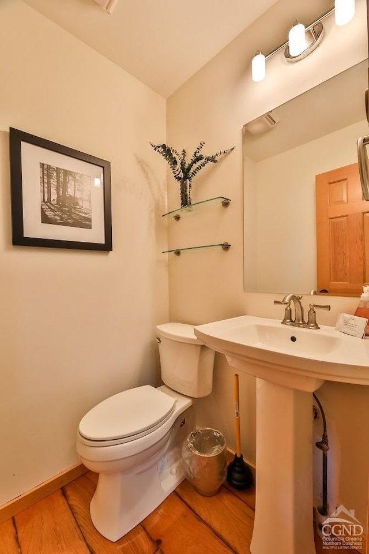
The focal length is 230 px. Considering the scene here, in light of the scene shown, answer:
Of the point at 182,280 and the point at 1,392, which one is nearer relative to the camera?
the point at 1,392

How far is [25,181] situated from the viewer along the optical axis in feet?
3.54

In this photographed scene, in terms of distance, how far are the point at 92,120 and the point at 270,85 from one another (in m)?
0.98

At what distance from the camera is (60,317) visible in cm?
119

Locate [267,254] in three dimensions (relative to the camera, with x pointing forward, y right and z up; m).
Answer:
(1.19, 0.44, 0.12)

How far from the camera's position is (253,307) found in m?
1.21

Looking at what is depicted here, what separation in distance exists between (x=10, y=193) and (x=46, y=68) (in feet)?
2.22

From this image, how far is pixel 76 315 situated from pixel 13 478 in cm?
77

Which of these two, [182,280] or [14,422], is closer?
[14,422]

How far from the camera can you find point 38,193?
44.0 inches

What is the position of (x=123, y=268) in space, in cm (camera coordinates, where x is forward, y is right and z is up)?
(145, -39, 6)

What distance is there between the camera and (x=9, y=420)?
1.04 m

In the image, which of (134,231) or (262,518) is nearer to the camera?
(262,518)

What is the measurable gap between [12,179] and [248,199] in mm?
1154

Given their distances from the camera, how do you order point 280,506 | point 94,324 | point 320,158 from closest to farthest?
point 280,506 < point 320,158 < point 94,324

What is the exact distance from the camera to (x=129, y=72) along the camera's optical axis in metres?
1.47

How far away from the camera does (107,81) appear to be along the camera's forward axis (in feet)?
4.51

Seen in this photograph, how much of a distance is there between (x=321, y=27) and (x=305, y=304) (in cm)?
119

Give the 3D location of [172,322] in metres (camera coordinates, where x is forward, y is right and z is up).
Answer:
(1.62, -0.09, -0.32)

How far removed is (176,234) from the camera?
1637 millimetres

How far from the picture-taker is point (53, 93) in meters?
1.17

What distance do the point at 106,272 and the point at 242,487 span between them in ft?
4.36

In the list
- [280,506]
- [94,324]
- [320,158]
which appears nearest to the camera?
[280,506]
